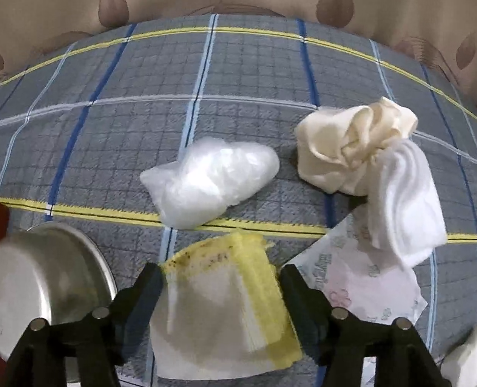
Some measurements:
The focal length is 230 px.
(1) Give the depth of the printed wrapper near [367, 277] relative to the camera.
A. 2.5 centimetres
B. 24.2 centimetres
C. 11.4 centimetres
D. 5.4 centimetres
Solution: C. 11.4 centimetres
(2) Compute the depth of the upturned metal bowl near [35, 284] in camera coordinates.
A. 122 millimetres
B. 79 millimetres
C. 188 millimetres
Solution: B. 79 millimetres
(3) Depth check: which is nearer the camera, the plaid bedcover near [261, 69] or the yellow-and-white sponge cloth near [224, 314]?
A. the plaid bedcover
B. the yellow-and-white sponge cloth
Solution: B. the yellow-and-white sponge cloth
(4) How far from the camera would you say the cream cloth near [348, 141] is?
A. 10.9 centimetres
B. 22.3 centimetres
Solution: A. 10.9 centimetres
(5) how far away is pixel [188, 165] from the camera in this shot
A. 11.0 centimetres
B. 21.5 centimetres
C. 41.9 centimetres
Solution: A. 11.0 centimetres
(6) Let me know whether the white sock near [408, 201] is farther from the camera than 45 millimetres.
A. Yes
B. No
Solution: A. Yes
